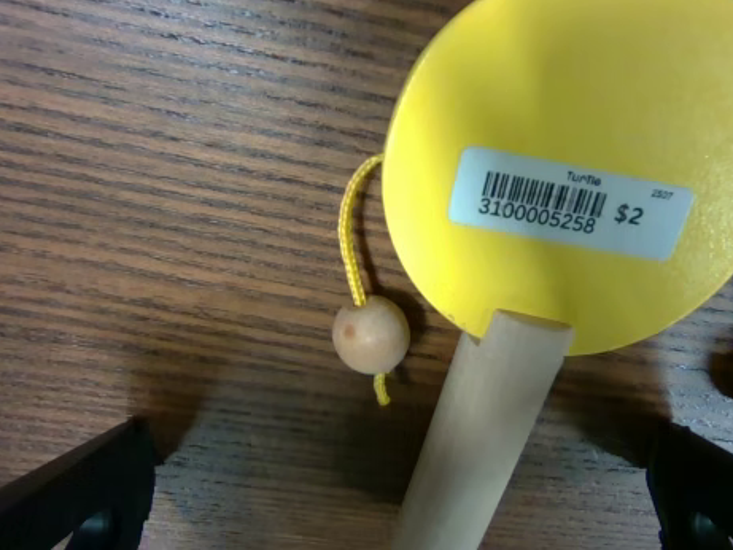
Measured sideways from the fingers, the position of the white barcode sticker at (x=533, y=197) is 0.7 inches to the right.
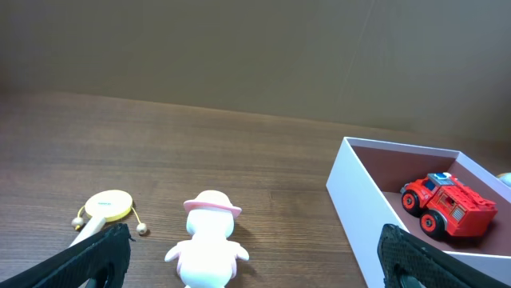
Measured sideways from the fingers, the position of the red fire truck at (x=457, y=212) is 9.9 inches to the right.
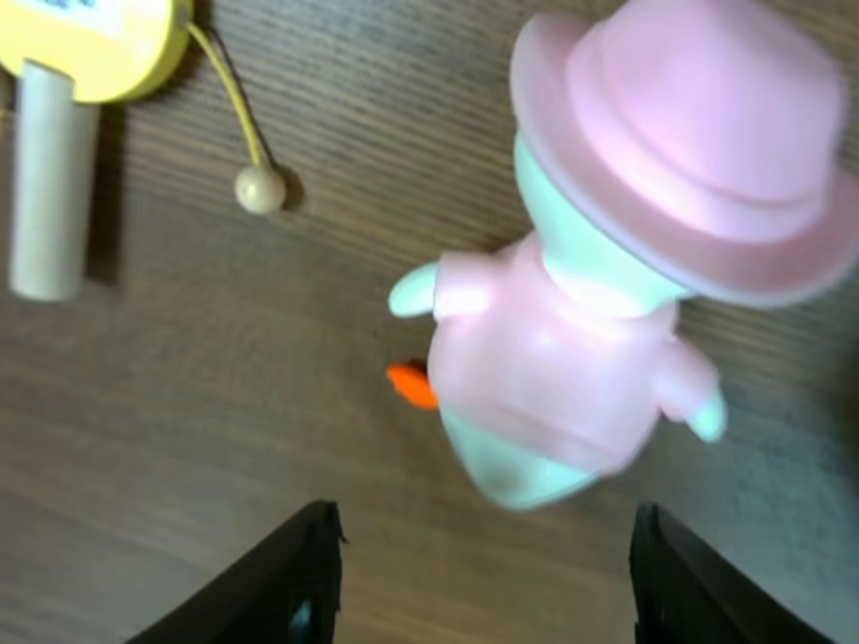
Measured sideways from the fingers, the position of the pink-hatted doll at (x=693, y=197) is 1.3 inches to the right.
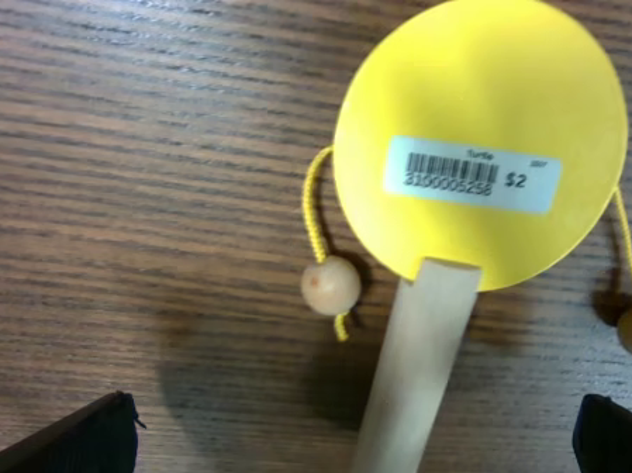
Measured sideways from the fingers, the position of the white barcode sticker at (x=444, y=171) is 0.6 inches to the right.
